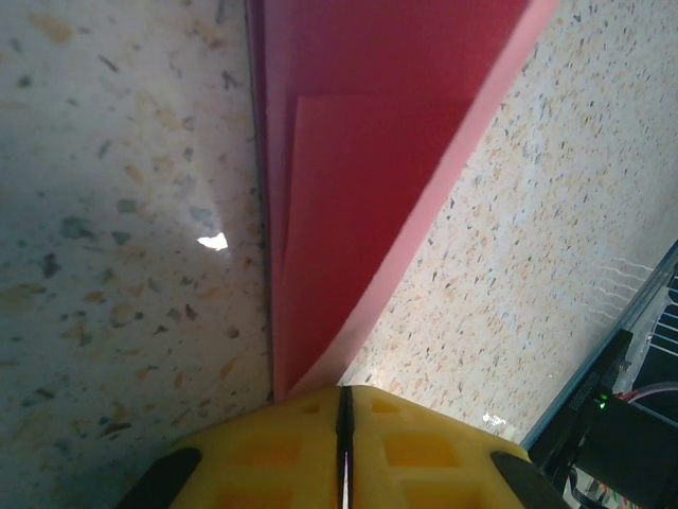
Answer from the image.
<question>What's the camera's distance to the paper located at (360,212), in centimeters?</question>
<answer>6.4</answer>
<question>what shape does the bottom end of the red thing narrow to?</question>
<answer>a point, like a wedge</answer>
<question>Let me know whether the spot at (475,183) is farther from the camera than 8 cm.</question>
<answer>Yep.</answer>
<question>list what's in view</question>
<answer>A folded red-pink sheet, a speckled surface, yellow gripper fingers, and some dark equipment with wires and a green light.</answer>
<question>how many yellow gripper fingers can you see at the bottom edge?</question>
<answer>two</answer>
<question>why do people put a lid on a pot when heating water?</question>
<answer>It keeps the heat in so the water boils faster.</answer>
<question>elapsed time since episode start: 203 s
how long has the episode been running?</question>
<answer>203 s</answer>
